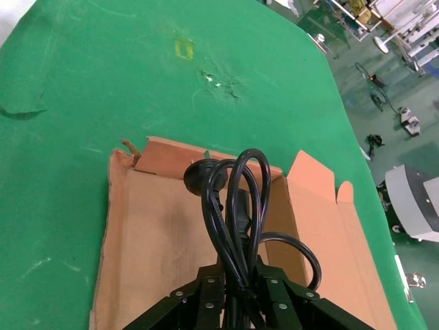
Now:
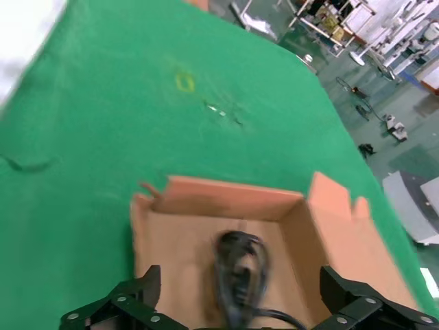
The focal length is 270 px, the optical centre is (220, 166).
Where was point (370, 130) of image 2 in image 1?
[382, 122]
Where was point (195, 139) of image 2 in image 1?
[186, 107]
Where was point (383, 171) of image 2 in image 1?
[388, 164]
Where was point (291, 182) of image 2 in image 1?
[278, 159]
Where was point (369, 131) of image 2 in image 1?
[381, 122]
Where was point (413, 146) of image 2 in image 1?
[425, 142]
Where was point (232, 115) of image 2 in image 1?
[229, 88]
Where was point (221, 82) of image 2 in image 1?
[222, 53]
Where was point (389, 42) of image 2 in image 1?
[418, 30]
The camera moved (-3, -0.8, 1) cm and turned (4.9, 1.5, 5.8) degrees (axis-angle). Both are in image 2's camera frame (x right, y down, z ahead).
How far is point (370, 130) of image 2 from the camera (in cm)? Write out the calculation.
Match in image 1: (382, 122)
Lens distortion: small
Without the rotation = (382, 122) rotated by (-4.9, -1.5, -5.8) degrees = (367, 131)
Parallax in x = 367 − 370 = -3 px, too small to triangulate
Depth ≈ 309.1 cm
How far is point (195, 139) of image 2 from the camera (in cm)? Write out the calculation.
Match in image 1: (186, 107)
Lens distortion: small
Without the rotation = (186, 107) rotated by (-4.9, -1.5, -5.8) degrees = (175, 135)
Parallax in x = 175 − 195 = -20 px
Pixels from centre = 175 − 220 = -45 px
Depth = (focal length × move right − pixels from centre × move ahead) / parallax = (270 × (-3) − (-45) × 1) / (-20) = (-810 − (-45)) / (-20) = -765 / (-20) = 38.2 cm
